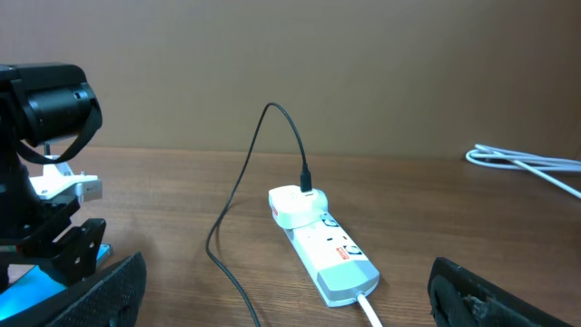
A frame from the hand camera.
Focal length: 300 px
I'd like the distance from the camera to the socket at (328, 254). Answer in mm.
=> 328 mm
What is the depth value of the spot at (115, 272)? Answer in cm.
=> 7.9 cm
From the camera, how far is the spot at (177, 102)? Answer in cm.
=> 62.8 cm
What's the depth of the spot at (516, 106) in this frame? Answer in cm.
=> 56.2 cm
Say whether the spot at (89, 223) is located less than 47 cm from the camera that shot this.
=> Yes
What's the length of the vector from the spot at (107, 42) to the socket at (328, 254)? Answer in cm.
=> 59.2 cm
